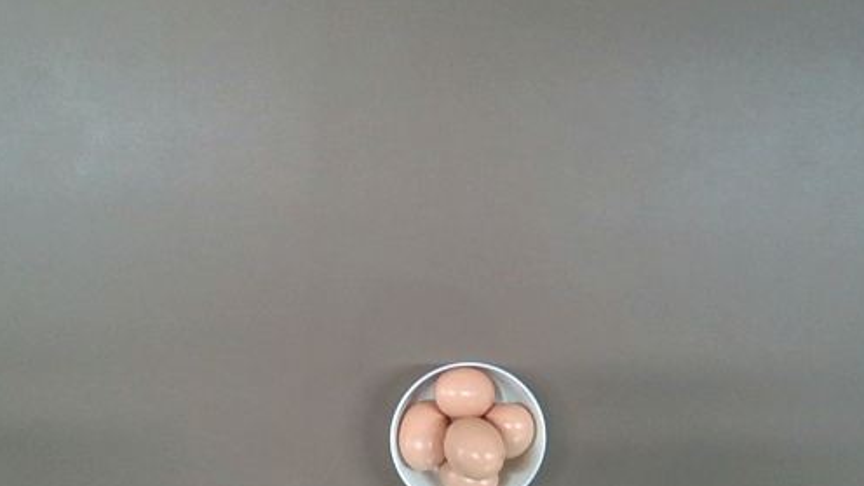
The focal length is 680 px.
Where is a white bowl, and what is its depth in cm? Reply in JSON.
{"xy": [519, 471], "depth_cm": 53.0}
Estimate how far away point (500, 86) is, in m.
0.532
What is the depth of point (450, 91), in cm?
53.3
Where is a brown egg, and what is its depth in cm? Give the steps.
Location: (474, 445)
Edges: (474, 418), (474, 478)
Apparent size = 478 - 418 = 60 px
True size: about 4.4 cm
Distance = focal length * true size / apparent size = 680 * 4.4 / 60 = 49.9 cm
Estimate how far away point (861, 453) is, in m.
0.563
